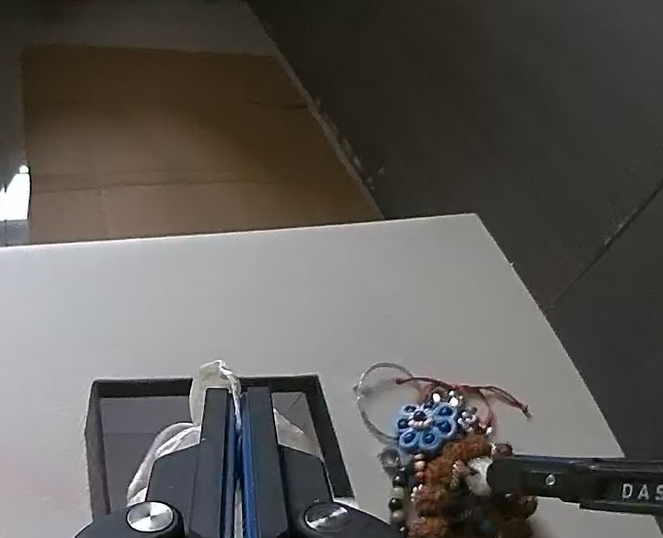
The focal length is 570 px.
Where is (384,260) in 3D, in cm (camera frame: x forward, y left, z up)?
(42.2, -4.0, 0.6)

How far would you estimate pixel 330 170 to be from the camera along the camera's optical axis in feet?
4.056

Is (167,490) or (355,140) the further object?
(355,140)

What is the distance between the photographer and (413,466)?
30.8 centimetres

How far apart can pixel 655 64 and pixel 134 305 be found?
28.86 inches

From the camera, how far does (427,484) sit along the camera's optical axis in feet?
0.962

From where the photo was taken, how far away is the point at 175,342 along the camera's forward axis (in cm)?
30.9

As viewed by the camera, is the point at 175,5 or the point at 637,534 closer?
the point at 637,534

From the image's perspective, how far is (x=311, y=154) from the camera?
4.103 ft

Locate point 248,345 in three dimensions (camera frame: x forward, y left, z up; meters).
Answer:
(0.329, 0.048, -0.045)

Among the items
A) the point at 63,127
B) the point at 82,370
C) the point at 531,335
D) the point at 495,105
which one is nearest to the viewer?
the point at 82,370

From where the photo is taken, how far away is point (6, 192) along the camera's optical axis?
0.857 m

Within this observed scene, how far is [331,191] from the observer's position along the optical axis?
1188mm

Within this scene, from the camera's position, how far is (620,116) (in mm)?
724

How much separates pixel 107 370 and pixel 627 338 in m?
0.717

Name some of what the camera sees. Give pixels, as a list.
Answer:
- white bag [212, 377]

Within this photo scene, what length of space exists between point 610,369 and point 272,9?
51.29 inches

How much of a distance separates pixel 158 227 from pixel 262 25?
92.2 cm
